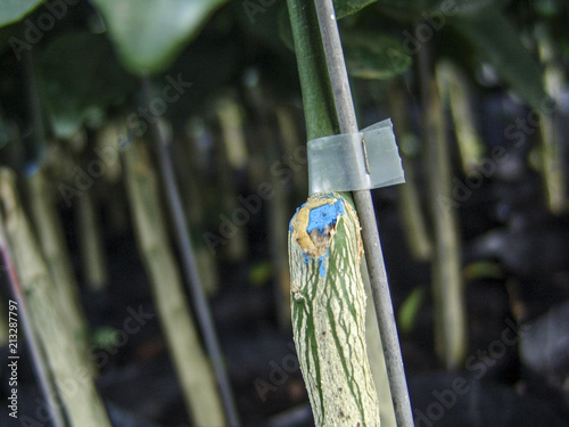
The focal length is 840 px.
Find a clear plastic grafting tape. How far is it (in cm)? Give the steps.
Location: (355, 161)
Edges: (308, 170), (398, 152)
Apparent span = sqrt((398 - 308)^2 + (170 - 152)^2) = 92 px
True span ≈ 2.4 cm
Distance = focal length * true span / apparent span = 840 * 2.4 / 92 = 21.9 cm
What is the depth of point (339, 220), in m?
0.213
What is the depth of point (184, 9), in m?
0.210
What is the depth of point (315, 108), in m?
0.221
